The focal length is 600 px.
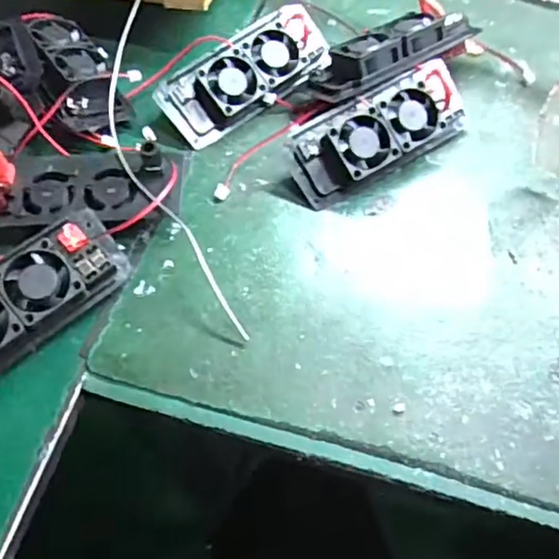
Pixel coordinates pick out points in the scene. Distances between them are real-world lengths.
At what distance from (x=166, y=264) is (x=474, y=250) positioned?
206mm

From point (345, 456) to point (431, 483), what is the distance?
0.049 metres

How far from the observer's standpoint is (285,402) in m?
0.350

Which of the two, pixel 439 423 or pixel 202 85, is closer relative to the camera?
pixel 439 423

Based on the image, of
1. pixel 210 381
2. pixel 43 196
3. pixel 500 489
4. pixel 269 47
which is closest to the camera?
pixel 500 489

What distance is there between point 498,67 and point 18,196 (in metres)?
0.379

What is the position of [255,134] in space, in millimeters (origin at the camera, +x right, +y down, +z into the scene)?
(-18, -110, 454)

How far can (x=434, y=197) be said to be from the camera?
0.424 m

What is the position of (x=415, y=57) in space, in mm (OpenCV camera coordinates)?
(99, -161, 434)

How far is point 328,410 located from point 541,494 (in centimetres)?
12.2

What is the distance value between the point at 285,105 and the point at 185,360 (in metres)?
0.217

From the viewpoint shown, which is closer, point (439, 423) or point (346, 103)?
point (439, 423)

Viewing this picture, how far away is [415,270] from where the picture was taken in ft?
1.295

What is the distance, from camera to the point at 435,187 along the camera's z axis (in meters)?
0.430

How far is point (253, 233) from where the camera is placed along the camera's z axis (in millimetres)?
411

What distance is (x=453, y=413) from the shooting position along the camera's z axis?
34.4 centimetres

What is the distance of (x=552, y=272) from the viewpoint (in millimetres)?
389

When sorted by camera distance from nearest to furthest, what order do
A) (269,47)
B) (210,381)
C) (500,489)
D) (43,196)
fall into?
(500,489) → (210,381) → (43,196) → (269,47)

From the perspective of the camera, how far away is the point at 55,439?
346 mm

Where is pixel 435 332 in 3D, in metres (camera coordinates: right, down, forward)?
(0.096, 0.033, 0.370)

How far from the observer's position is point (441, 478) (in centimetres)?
32.8

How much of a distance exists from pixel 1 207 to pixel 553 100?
35.7cm

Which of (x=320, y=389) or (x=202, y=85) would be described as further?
(x=202, y=85)
